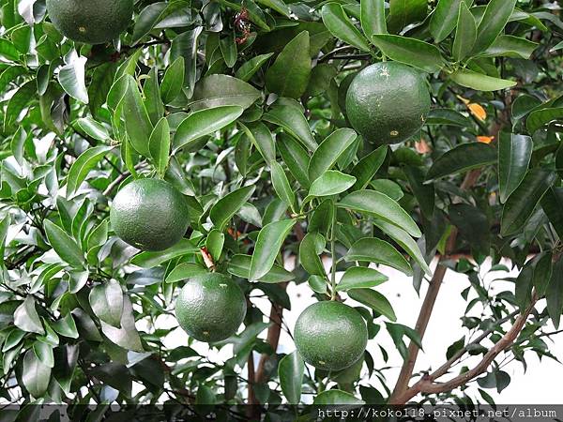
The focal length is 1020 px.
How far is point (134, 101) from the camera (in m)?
0.868
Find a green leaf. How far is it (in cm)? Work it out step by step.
Location: (380, 209)
Endpoints: (348, 195), (419, 229)
Size in pixels = √((419 - 348)² + (229 - 195)²) = 79 px
Actual size ≈ 6.7 cm
Distance from the camera = focal length × actual size / size in pixels = 1020 × 6.7 / 79 = 86.5 cm
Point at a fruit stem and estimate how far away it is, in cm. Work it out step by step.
Location: (333, 255)
Endpoints: (332, 299), (333, 203)
Size in pixels = √((333 - 332)² + (299 - 203)²) = 96 px
Actual size ≈ 8.5 cm
Distance from the camera = focal length × actual size / size in pixels = 1020 × 8.5 / 96 = 90.3 cm
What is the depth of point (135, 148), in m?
0.876
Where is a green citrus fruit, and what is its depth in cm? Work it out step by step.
Location: (388, 102)
Endpoints: (350, 123), (425, 82)
Size in pixels = √((425 - 350)² + (123 - 82)²) = 85 px
Actual size ≈ 7.4 cm
Distance from the camera = focal length × actual size / size in pixels = 1020 × 7.4 / 85 = 88.8 cm
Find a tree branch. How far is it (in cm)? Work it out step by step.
Location: (472, 372)
Endpoints: (395, 402), (536, 301)
Size in pixels = √((536 - 395)² + (402 - 301)²) = 173 px
Actual size ≈ 21.3 cm
Distance from the camera = focal length × actual size / size in pixels = 1020 × 21.3 / 173 = 125.6 cm
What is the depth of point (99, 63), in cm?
102.4
